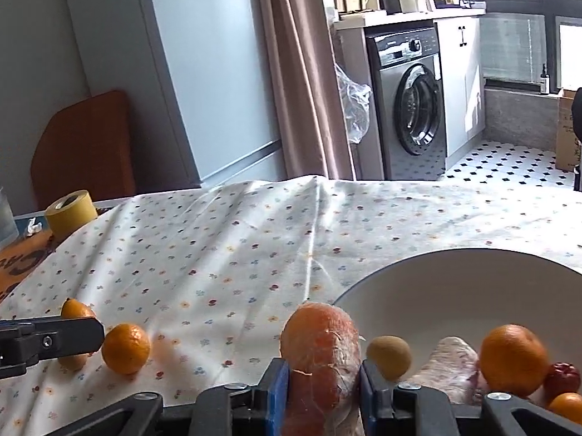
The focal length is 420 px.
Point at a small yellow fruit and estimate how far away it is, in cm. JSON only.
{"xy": [390, 352], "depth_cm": 23.9}
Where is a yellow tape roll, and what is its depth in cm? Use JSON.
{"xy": [68, 213], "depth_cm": 51.7}
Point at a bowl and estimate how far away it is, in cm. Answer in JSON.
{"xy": [460, 291], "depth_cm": 28.1}
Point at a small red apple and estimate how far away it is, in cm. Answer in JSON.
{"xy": [563, 379], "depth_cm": 19.9}
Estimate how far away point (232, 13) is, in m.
0.97
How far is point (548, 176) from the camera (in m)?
2.02
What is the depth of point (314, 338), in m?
0.13
